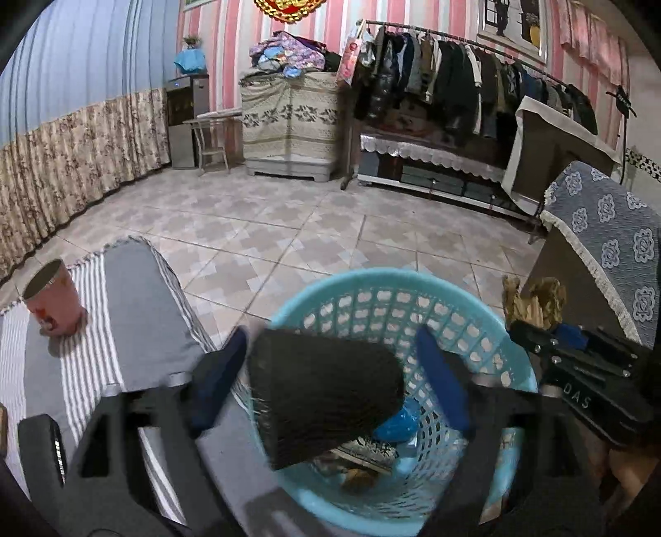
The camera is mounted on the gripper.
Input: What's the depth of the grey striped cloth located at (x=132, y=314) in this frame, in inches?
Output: Seen from the camera, the grey striped cloth located at (x=132, y=314) lies at a depth of 8.4 in.
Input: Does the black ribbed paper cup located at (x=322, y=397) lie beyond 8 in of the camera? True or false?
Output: false
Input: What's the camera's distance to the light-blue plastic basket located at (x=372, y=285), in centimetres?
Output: The light-blue plastic basket located at (x=372, y=285) sits 27.0 cm from the camera.
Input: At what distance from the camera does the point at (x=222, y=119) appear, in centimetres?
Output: The point at (x=222, y=119) lies at roughly 204.5 cm from the camera.
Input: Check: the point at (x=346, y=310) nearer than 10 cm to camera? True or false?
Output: false
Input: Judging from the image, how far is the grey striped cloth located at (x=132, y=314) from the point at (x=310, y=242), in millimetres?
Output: The straight-line distance between the grey striped cloth located at (x=132, y=314) and the point at (x=310, y=242) is 1050 mm.
